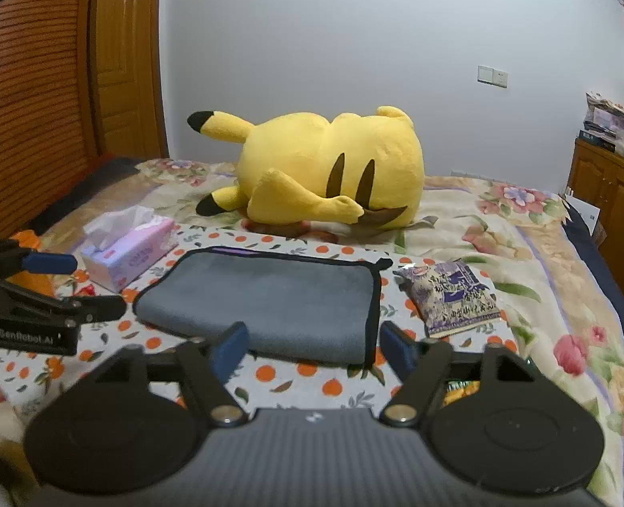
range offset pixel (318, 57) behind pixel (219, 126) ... 75.4 centimetres
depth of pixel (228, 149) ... 173.8 centimetres
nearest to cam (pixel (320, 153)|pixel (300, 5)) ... pixel (320, 153)
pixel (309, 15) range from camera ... 120.4 centimetres
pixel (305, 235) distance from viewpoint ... 56.6 centimetres
